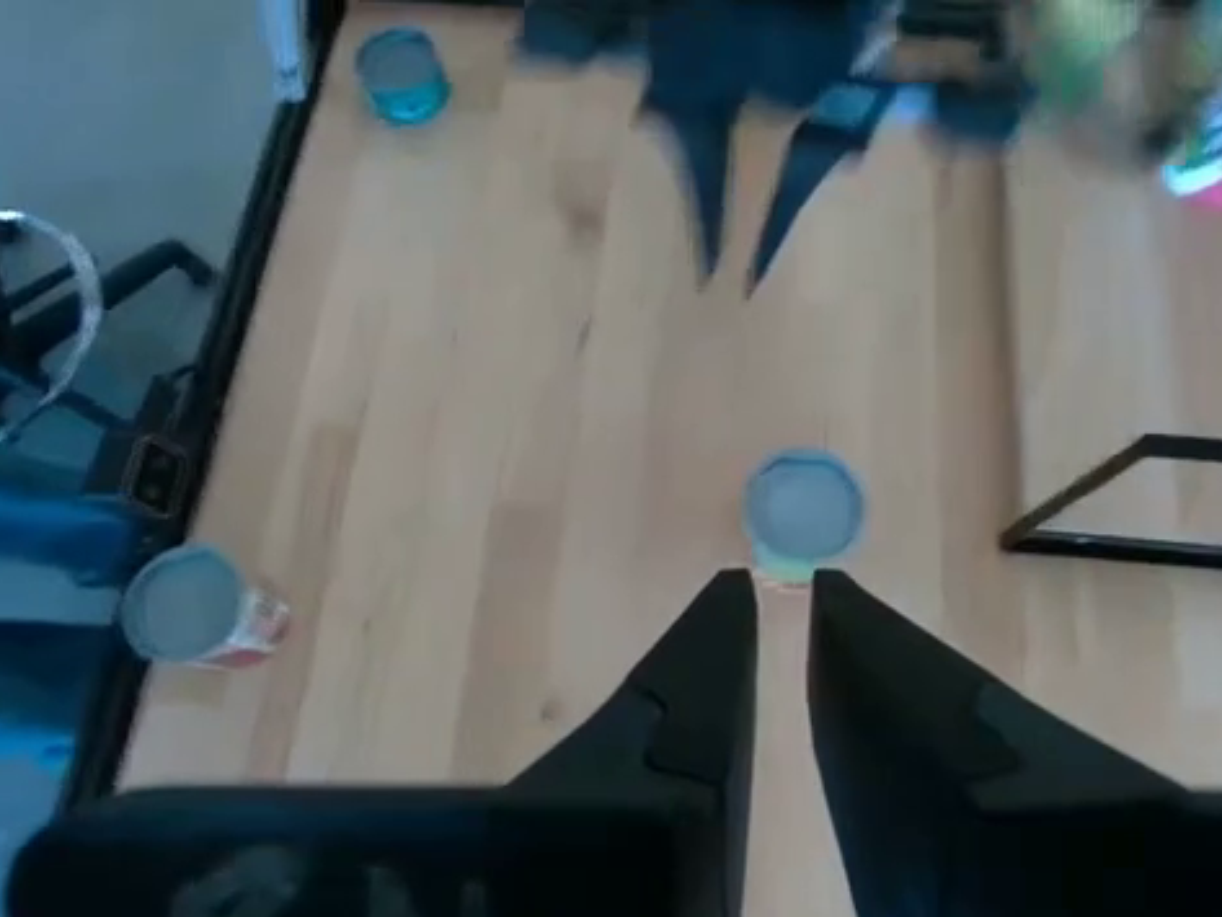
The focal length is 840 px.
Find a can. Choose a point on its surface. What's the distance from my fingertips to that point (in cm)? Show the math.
Where the fingertips would meet: at (769, 600), depth ≈ 10.9 cm
Can: at (205, 618), depth ≈ 45.3 cm
Ahead = object depth − fingertip depth = 45.3 − 10.9 = 34.4 cm
Right of the fingertips ≈ -27.3 cm
Down from the fingertips ≈ 7.0 cm
Straight-line distance = √(ahead² + right² + down²) = √(34.4² + (-27.3)² + 7.0²) = 44.5 cm
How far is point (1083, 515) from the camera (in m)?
0.486
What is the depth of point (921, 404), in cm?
55.8
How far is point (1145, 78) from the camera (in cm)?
59.8
